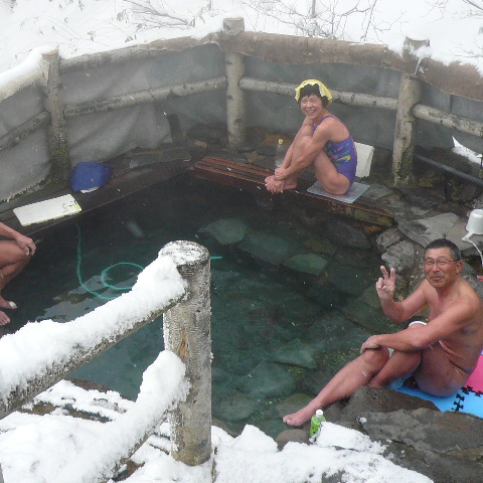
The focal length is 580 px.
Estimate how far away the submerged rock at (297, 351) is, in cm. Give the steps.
Edges: (273, 353), (316, 362)
Real size: about 38.3 cm
Size in pixels = sqrt((316 - 273)^2 + (362 - 353)^2) = 44 px
Depth = focal length * real size / size in pixels = 580 * 38.3 / 44 = 504.9 cm
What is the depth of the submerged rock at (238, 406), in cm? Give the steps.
Edges: (213, 406), (257, 406)
Real size: about 35.2 cm
Size in pixels = 257 - 213 = 44 px
Depth = focal length * real size / size in pixels = 580 * 35.2 / 44 = 464.0 cm
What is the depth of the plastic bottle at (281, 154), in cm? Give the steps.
Edges: (281, 138), (277, 167)
Real size: about 36.3 cm
Size in pixels = sqrt((281 - 277)^2 + (167 - 138)^2) = 29 px
Depth = focal length * real size / size in pixels = 580 * 36.3 / 29 = 726.0 cm
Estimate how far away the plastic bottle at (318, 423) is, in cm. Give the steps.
Edges: (322, 410), (309, 435)
Real size: about 18.1 cm
Size in pixels = sqrt((322 - 309)^2 + (435 - 410)^2) = 28 px
Depth = focal length * real size / size in pixels = 580 * 18.1 / 28 = 374.9 cm
